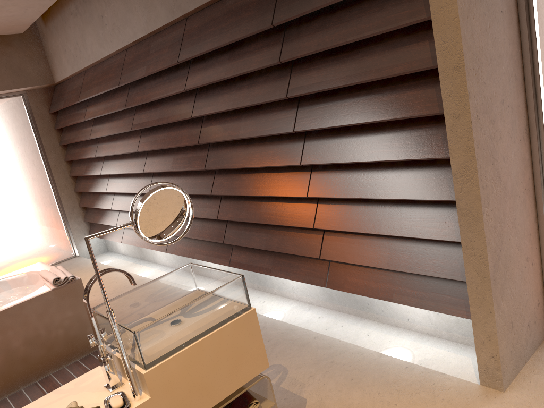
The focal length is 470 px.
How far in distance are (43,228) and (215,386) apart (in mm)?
4686

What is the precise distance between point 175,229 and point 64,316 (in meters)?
1.99

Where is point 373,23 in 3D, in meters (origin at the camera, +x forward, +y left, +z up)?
(2.07, -0.45, 0.79)

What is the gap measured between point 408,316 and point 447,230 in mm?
741

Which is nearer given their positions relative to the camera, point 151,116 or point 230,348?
point 230,348

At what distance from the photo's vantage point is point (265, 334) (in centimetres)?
283

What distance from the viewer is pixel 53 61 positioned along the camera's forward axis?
507 centimetres

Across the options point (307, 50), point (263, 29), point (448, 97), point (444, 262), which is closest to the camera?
point (448, 97)

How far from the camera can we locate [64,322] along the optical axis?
2.99 meters

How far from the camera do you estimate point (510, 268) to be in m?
1.94

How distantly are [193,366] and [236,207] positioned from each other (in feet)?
6.36

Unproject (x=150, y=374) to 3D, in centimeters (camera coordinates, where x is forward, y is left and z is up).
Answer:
(135, 35, -49)

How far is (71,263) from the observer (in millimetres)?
5444

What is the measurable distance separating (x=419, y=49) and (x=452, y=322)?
1385mm

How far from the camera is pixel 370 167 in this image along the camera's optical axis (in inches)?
94.4

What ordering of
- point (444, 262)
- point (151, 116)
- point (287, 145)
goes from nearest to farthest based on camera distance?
point (444, 262) < point (287, 145) < point (151, 116)

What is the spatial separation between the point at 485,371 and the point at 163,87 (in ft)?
9.14

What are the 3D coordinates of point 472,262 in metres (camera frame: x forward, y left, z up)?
(1.86, -0.79, -0.23)

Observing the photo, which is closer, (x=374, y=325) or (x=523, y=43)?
(x=523, y=43)

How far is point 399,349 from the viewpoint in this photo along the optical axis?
8.22 ft

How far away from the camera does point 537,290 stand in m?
2.14

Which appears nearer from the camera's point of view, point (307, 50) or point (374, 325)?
point (307, 50)

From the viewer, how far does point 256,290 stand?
3688 millimetres
